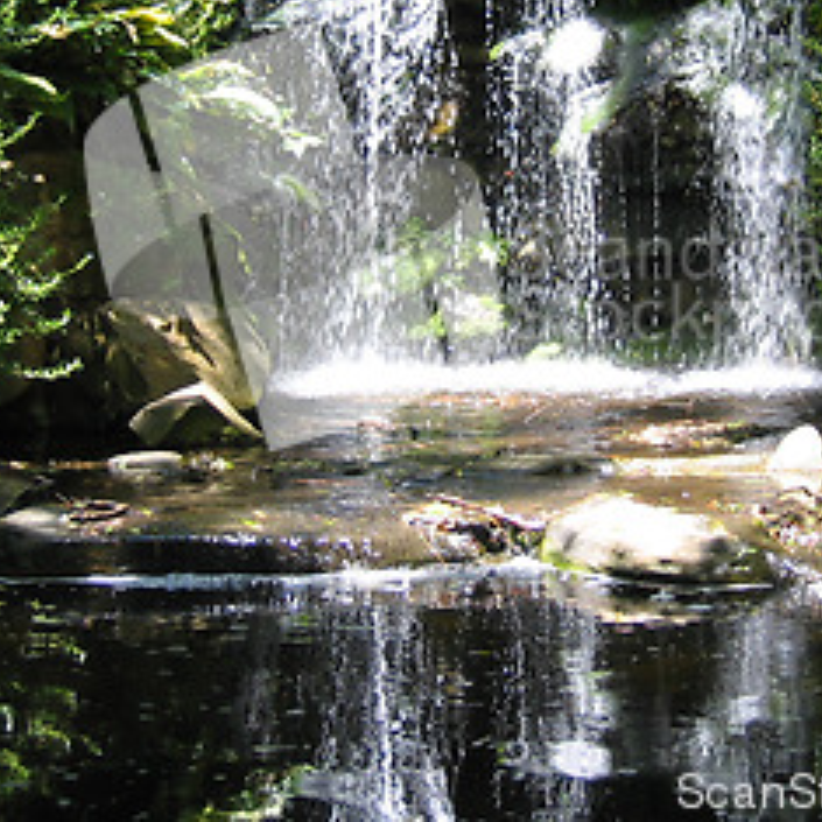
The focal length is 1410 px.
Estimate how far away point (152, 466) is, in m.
5.93
